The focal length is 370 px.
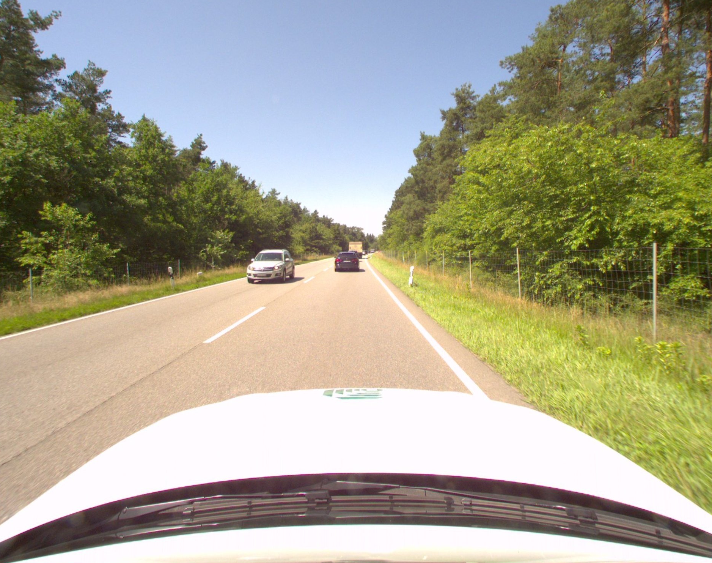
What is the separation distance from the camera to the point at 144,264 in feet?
84.0

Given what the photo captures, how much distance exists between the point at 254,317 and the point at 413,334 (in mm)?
3871

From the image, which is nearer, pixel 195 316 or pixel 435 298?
pixel 195 316

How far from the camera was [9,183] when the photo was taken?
1591 cm

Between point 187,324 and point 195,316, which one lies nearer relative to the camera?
point 187,324

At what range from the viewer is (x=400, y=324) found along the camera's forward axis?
7713 mm

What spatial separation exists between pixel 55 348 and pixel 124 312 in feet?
12.5

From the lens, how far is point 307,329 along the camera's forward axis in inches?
285

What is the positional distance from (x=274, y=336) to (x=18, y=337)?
190 inches

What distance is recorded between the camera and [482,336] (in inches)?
235

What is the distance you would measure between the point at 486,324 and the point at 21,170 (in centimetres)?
2052

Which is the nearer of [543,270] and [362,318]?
[362,318]

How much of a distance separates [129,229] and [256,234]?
18.4m

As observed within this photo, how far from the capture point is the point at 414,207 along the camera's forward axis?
55290 mm

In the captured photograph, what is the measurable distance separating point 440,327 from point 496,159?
8627 millimetres

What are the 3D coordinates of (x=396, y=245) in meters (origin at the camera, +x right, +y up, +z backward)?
(7.64, 6.88, -69.51)

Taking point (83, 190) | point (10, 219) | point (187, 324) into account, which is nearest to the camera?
point (187, 324)

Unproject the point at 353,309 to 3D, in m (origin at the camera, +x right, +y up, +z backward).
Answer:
(-0.08, -0.71, -9.68)

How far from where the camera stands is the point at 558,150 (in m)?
12.1

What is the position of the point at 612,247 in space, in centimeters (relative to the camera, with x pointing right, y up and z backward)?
(798, 106, -1162)

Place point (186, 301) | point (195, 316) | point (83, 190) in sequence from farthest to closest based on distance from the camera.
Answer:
point (83, 190), point (186, 301), point (195, 316)

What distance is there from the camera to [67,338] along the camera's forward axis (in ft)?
22.0

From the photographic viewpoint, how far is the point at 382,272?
24590 mm
